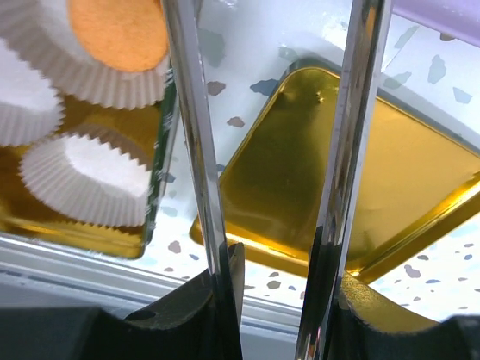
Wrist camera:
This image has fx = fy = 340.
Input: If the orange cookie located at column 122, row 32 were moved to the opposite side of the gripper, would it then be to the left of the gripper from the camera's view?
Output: no
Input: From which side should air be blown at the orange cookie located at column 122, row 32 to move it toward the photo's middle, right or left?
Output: left
